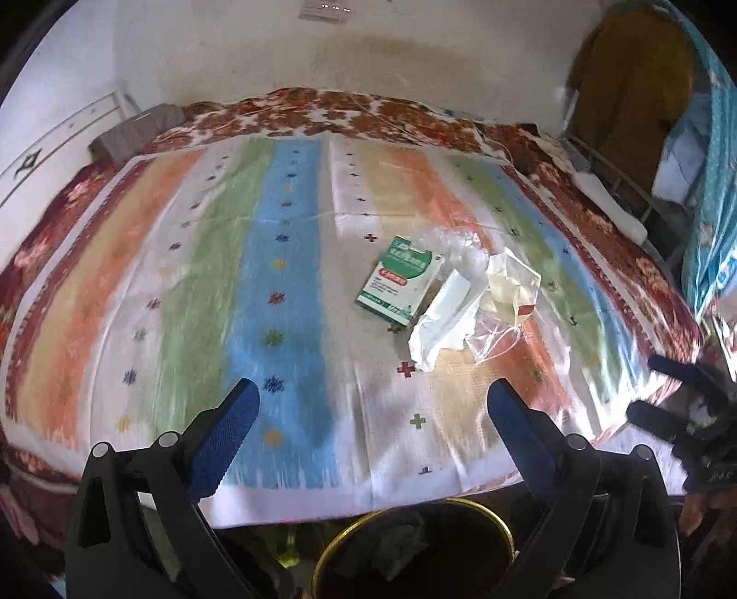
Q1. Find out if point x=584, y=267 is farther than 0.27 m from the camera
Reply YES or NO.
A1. YES

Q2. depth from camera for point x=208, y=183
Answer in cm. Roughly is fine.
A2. 50 cm

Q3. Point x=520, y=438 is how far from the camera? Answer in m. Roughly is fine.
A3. 0.08 m

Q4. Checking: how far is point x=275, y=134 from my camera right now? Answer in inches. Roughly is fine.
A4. 28 in

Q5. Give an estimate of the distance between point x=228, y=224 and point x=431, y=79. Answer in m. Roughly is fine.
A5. 1.02 m

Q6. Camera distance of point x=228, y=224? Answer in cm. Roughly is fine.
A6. 42 cm

